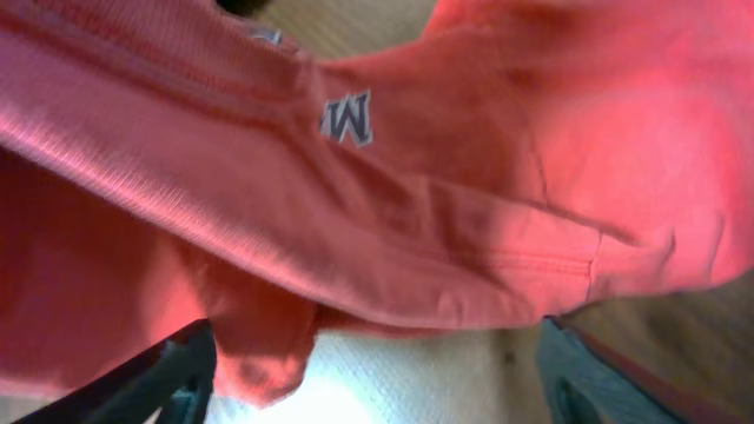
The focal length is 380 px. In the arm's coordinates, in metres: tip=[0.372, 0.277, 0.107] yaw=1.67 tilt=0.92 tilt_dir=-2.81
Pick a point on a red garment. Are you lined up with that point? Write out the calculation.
Red garment: pixel (533, 190)
Spot straight below the gripper: (437, 376)
Error right in the picture ≈ 0.056 m
Error up in the picture ≈ 0.081 m
Picture right, in the arm's axes = (cos(yaw), sin(yaw)) = (cos(1.67), sin(1.67)) = (-0.099, 0.995)
Picture up, in the arm's axes = (-sin(yaw), cos(yaw)) = (-0.995, -0.099)
Move = error right × picture right + error up × picture up = 0.056 × (-0.099, 0.995) + 0.081 × (-0.995, -0.099) = (-0.086, 0.048) m
Target = tip + move = (0.372, 0.277) + (-0.086, 0.048) = (0.286, 0.325) m
Distance to move = √((-0.086)² + 0.048²) = 0.098 m
Lined up (within 0.02 m)? 0.098 ≥ 0.02, so no
